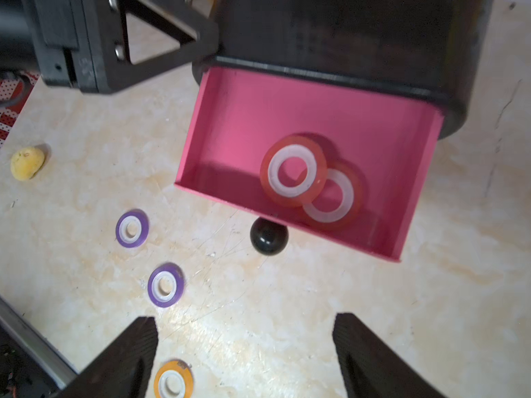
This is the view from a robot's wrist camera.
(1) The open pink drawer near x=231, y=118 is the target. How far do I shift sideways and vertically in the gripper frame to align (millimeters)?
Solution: left: 10mm / up: 58mm
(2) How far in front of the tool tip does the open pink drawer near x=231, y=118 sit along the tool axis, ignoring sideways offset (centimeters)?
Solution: about 15.9cm
